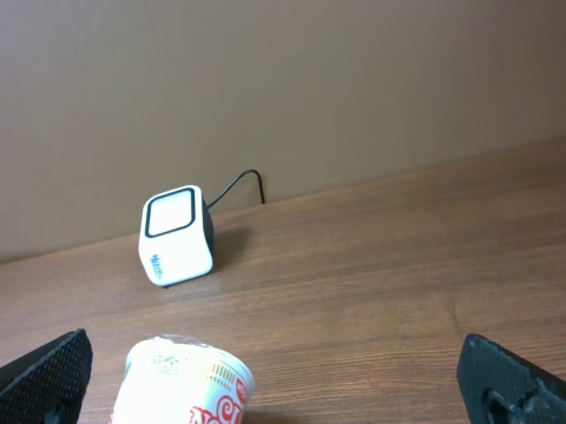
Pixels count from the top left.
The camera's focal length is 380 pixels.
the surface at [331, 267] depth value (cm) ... 43.7
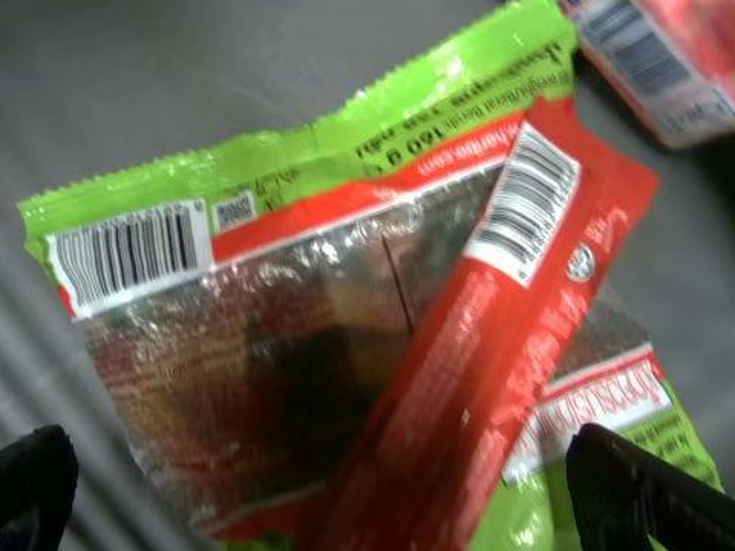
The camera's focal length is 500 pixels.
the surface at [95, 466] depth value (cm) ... 13.1
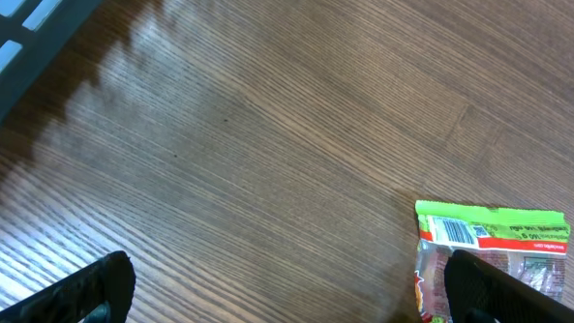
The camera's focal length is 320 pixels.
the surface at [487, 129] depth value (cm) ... 26.0
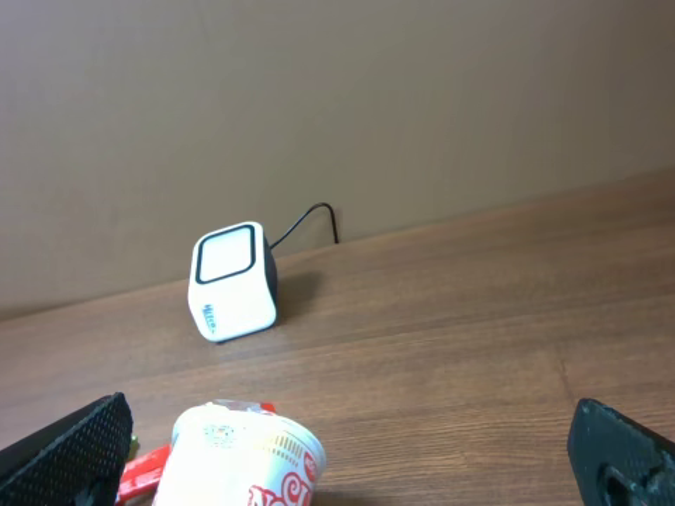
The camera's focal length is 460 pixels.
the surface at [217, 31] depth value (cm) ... 53.5
